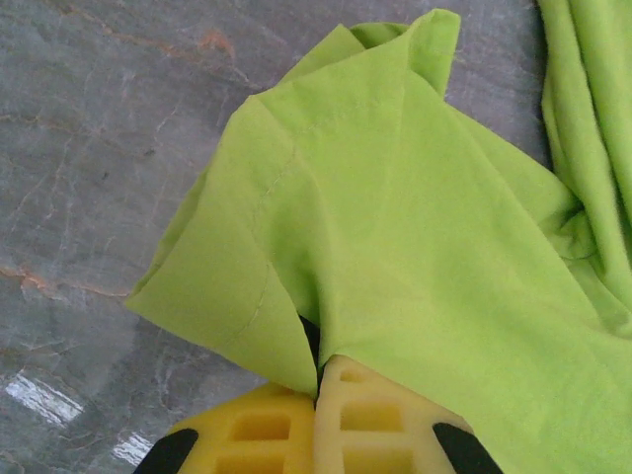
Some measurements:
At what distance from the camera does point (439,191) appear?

Approximately 22.3 centimeters.

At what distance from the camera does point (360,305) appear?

Approximately 18.5 centimeters.

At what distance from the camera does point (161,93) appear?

Approximately 19.7 centimeters.

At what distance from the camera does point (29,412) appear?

Approximately 17.0 centimeters.

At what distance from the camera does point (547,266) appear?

Approximately 23.0 centimeters.

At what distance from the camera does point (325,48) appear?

Approximately 20.9 centimeters.

